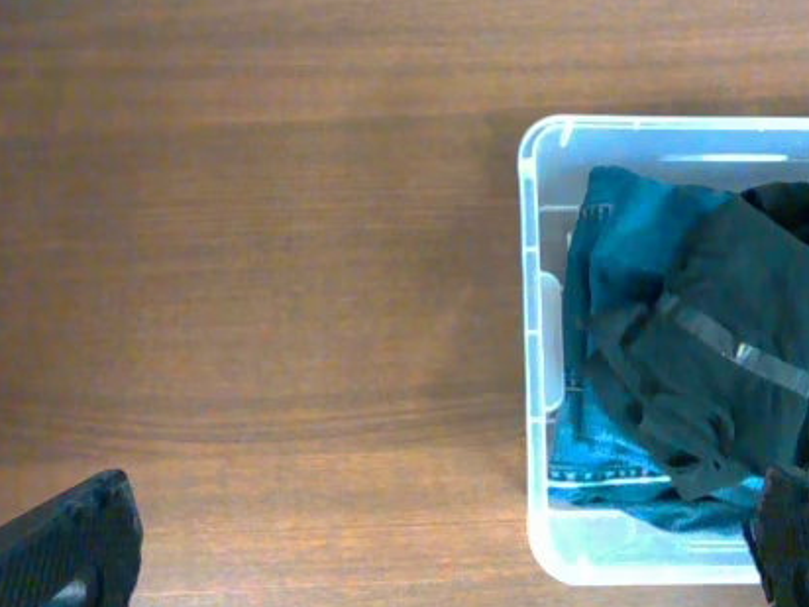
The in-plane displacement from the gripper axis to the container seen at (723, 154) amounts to 184 mm right and 45 mm down.
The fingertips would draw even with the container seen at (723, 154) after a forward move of 360 mm.
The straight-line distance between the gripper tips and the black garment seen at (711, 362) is 310 mm.
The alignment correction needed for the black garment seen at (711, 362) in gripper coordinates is 148 mm right and 134 mm down.
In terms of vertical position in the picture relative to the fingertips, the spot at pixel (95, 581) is further down.
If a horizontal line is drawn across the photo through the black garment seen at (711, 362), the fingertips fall below it.
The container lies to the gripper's right.
